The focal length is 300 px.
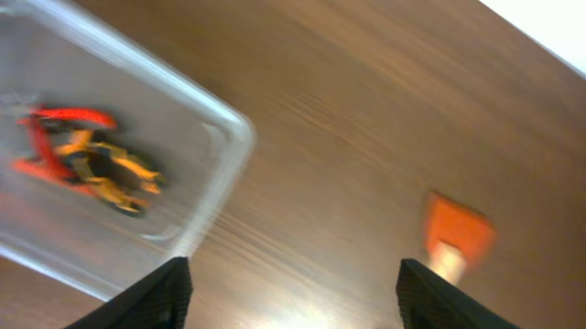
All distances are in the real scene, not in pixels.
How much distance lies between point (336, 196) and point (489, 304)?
262 mm

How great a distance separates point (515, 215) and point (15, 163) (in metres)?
0.604

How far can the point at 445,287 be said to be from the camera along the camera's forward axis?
0.234 feet

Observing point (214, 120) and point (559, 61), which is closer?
point (214, 120)

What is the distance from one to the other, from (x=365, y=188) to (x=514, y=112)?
22.9 cm

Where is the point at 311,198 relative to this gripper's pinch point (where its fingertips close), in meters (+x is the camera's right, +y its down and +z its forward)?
(0.026, 0.008, 0.262)

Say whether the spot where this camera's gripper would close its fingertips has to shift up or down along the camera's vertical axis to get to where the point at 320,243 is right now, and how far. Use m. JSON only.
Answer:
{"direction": "down", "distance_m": 0.062}

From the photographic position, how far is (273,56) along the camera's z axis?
0.345 meters

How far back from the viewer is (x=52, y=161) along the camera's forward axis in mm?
300

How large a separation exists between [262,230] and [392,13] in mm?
309

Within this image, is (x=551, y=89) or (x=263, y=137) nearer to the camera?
(x=263, y=137)

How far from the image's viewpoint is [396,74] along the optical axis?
1.204ft

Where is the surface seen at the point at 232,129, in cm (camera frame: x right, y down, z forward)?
(-6.7, -3.9, 34.1)

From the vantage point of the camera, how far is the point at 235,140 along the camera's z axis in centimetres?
34.2

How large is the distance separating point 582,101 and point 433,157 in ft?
0.772

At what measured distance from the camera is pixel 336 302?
36.5 centimetres

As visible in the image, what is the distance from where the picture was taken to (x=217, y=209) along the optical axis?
34.2 centimetres

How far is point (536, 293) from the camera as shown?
1.332 ft

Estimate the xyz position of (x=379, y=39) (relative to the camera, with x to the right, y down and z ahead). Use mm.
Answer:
(109, -152, 363)

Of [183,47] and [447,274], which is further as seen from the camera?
[447,274]

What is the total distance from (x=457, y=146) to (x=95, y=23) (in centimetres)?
45.0

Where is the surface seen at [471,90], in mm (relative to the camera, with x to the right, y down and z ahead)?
(234, -95, 382)

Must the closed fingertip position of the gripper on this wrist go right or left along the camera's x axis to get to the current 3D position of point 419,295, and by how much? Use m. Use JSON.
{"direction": "right", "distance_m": 0.034}

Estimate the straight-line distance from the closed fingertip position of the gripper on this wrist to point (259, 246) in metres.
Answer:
0.265

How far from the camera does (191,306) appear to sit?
1.120 ft
